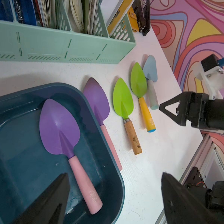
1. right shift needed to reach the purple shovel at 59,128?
No
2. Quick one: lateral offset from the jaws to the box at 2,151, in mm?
Left 183 millimeters
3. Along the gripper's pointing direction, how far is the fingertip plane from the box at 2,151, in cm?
9.3 centimeters
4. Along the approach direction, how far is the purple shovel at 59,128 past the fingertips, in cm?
14.7 centimeters
